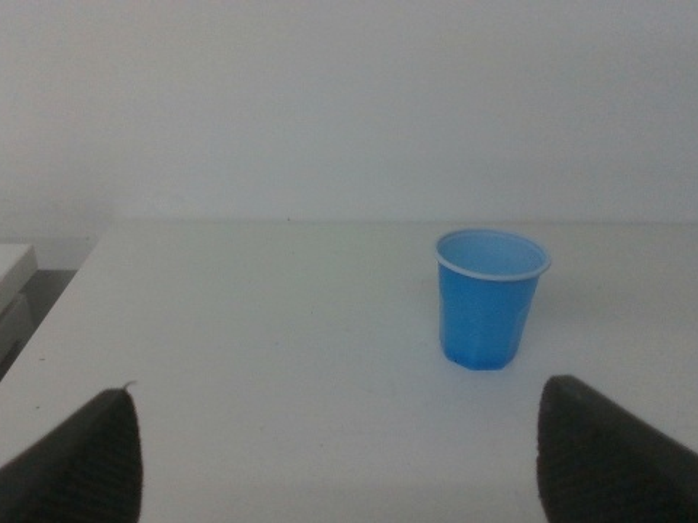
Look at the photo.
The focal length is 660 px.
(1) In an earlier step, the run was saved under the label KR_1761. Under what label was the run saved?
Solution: The run was saved under the label KR_1761.
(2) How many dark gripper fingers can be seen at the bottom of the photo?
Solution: There are two dark gripper fingers.
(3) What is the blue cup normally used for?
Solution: It is normally used for holding drinks.
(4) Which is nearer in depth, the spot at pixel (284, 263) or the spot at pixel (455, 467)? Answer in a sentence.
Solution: When the spot at pixel (284, 263) and the spot at pixel (455, 467) are compared by distance to the camera, the closer is the spot at pixel (455, 467).
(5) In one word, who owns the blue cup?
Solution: Unknown
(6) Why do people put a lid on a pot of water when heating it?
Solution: A lid keeps the heat in, so the water boils sooner.
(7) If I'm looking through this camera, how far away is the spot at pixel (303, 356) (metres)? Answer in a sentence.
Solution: The camera is separated from the spot at pixel (303, 356) by 0.440 metres.
